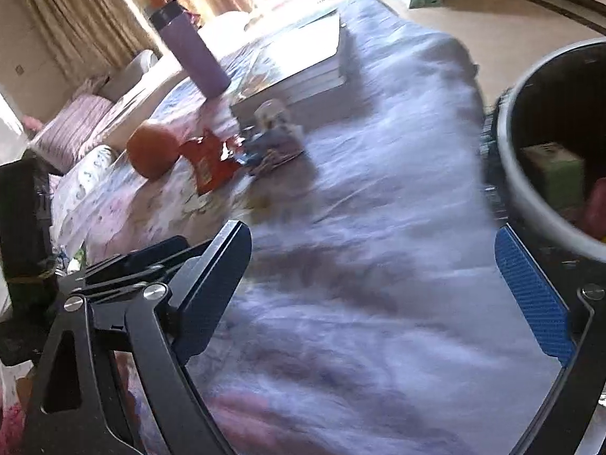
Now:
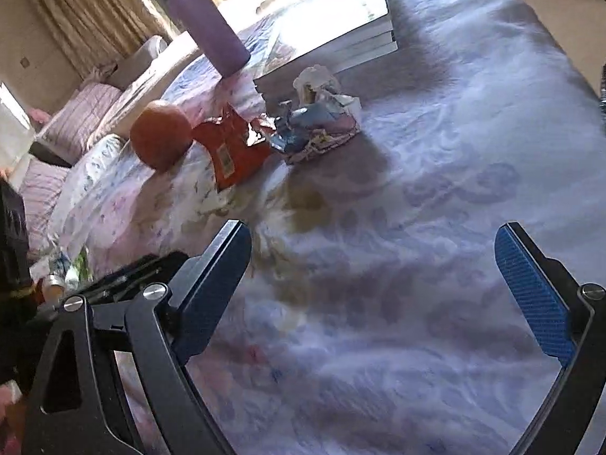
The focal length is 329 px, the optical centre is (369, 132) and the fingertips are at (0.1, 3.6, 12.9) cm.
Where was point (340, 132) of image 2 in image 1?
[288, 152]
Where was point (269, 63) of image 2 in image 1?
[242, 92]
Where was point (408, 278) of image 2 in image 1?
[317, 255]
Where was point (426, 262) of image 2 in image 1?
[330, 244]
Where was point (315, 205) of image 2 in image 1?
[265, 205]
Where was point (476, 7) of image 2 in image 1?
[410, 46]
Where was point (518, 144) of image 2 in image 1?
[406, 162]
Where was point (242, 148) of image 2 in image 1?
[217, 162]
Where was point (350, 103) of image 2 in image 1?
[295, 130]
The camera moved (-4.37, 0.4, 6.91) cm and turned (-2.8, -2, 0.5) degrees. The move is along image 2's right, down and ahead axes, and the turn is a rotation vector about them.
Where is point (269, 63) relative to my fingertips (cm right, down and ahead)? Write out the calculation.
Match in image 1: (242, 92)
Lens distortion: too large to triangulate
Depth by eye ≈ 32.9 cm
Right of the camera ≈ -10.6 cm
Down from the camera ≈ -7.3 cm
From the fingertips = (right, down, depth) − fingertips = (-10.6, -7.3, 32.9) − (0.1, 3.6, 12.9) = (-10.7, -10.9, 20.0) cm
Is that point where the fingertips would close? no
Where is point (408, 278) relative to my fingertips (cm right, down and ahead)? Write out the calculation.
Match in image 1: (317, 255)
Lens distortion: too large to triangulate
Depth by eye ≈ 14.0 cm
Right of the camera ≈ 1.8 cm
Down from the camera ≈ 6.7 cm
From the fingertips = (right, down, depth) − fingertips = (1.8, 6.7, 14.0) − (0.1, 3.6, 12.9) = (1.7, 3.1, 1.1) cm
Is that point where the fingertips would close? no
